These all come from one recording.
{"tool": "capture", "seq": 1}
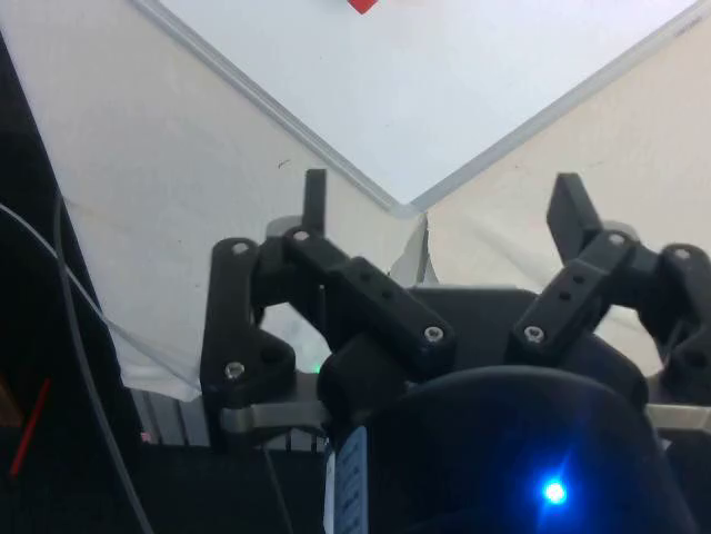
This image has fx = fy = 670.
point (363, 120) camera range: 61 cm
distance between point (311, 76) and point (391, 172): 12 cm
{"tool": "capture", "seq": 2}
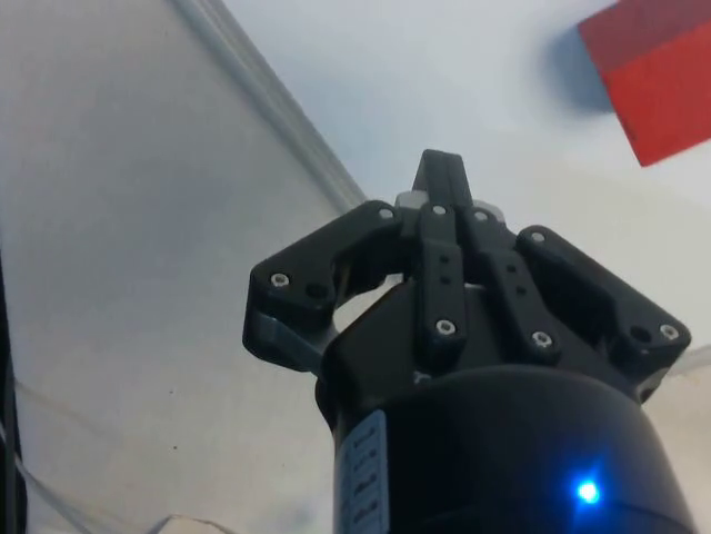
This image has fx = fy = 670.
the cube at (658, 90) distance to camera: 26 cm
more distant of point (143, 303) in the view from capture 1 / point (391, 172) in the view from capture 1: point (143, 303) in the view from capture 1
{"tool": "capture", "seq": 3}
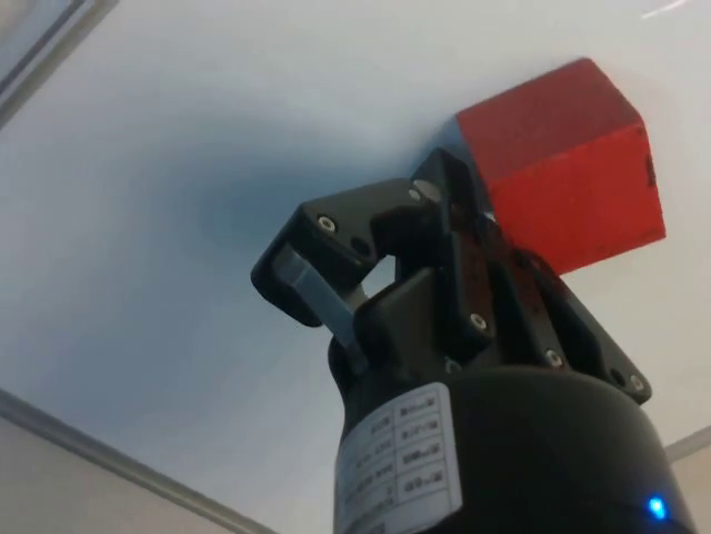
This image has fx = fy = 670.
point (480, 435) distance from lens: 11 cm
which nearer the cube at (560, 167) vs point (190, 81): the cube at (560, 167)
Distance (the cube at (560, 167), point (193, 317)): 18 cm
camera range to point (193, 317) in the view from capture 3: 31 cm
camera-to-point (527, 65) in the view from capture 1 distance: 56 cm
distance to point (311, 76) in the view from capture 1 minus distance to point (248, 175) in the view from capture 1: -9 cm
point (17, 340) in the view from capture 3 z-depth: 31 cm
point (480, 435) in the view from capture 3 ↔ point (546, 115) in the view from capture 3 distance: 14 cm
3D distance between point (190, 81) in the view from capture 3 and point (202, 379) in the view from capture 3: 16 cm
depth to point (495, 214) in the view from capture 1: 69 cm
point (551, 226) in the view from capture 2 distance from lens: 37 cm
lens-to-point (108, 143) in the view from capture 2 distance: 35 cm
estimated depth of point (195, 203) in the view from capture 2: 38 cm
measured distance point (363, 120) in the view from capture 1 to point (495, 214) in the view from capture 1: 18 cm
